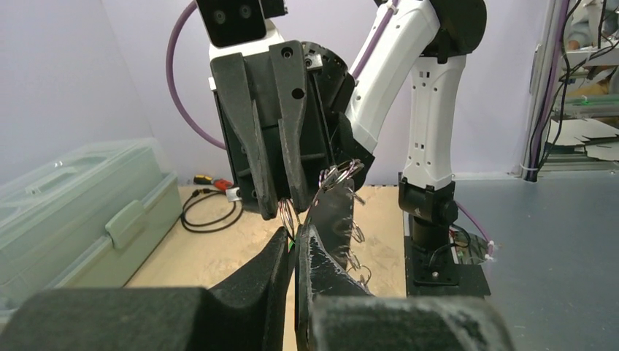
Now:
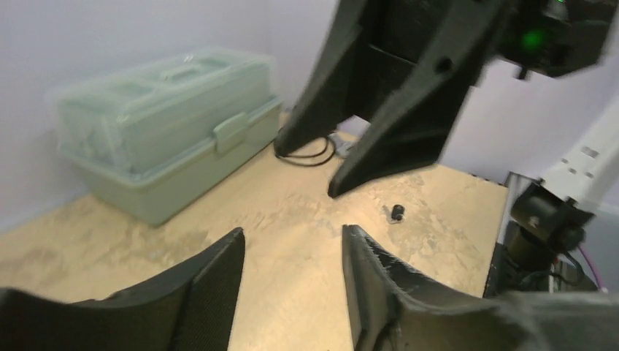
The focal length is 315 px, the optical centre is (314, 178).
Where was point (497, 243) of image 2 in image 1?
[405, 237]
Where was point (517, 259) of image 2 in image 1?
[421, 244]
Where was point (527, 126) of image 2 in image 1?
[395, 131]
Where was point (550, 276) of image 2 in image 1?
[452, 248]
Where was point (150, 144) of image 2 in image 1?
[28, 267]
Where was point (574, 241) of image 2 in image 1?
[451, 212]
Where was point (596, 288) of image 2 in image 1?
[484, 243]
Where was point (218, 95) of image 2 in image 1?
[101, 191]
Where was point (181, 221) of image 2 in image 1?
hidden
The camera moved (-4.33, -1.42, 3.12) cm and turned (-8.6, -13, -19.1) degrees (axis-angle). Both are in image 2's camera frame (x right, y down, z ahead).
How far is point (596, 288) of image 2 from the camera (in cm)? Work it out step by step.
In image 1: (484, 243)
Lens distortion: small
Corrected for the turn = (484, 243) rotated by (8.6, 13, 19.1) degrees = (552, 272)
Shift in x = 552 − 596 = -44 px
Pixels from centre = 552 − 314 = 238 px
Depth = (focal length × move right − pixels from centre × move ahead) / shift = (315 × (-4.33) − 238 × 3.12) / (-44) = (-1363.95 − 742.56) / (-44) = -2106.51 / (-44) = 47.9 cm
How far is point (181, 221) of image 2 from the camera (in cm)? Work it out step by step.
In image 1: hidden, so can't triangulate
Estimated depth ≈ 56.8 cm
